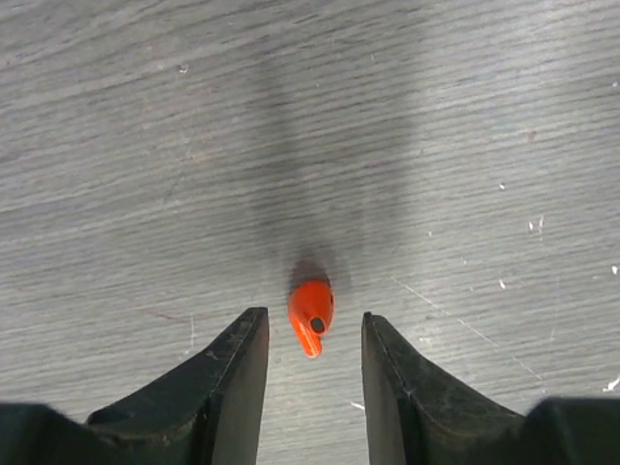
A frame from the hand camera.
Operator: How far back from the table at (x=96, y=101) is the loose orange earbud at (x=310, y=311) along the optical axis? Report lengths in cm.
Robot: around 2.3cm
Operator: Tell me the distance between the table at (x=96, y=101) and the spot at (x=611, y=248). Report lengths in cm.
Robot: around 14.9cm
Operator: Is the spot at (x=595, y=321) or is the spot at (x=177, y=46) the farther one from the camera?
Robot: the spot at (x=595, y=321)
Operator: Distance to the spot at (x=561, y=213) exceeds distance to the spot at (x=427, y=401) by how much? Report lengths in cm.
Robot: around 6.5cm
